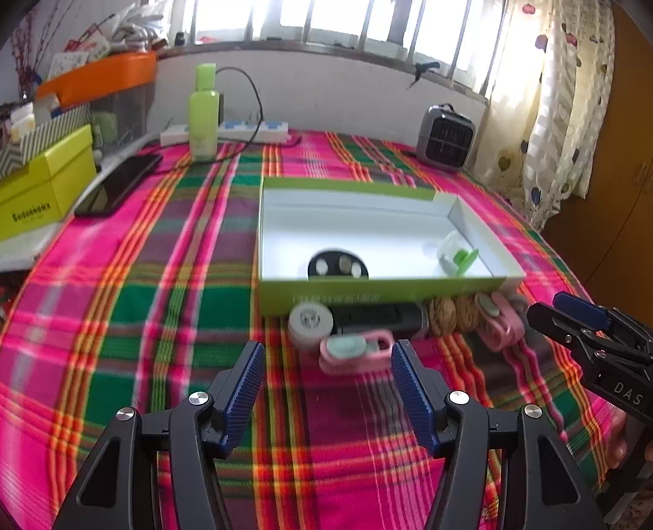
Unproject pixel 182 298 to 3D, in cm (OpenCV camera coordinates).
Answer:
(-10.6, 2.3, 17.4)

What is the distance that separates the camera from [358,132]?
650mm

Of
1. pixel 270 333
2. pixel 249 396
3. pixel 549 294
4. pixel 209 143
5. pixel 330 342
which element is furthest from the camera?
pixel 209 143

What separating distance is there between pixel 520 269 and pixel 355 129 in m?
0.58

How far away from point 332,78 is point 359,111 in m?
0.12

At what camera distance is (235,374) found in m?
0.09

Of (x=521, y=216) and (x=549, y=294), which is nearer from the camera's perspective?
(x=549, y=294)

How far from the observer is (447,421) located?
0.07 m

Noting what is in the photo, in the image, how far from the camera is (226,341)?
156mm

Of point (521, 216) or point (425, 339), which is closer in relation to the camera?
point (425, 339)

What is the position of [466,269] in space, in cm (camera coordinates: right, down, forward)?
(13.3, 0.3, 22.8)

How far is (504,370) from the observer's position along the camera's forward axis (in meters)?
0.16

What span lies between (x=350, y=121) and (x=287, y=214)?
0.50 metres

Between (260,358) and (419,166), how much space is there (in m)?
0.50

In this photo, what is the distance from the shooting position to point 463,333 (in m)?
0.19

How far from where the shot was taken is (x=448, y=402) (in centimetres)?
7.0

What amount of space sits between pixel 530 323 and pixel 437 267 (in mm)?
115

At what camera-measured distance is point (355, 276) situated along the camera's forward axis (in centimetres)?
19.2

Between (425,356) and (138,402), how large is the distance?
0.19 metres

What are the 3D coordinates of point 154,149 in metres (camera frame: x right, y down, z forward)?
(-0.326, -0.224, 0.395)

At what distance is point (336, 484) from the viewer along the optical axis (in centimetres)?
10.1

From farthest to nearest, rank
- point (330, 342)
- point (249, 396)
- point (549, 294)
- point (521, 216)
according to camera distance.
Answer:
point (521, 216) → point (549, 294) → point (330, 342) → point (249, 396)
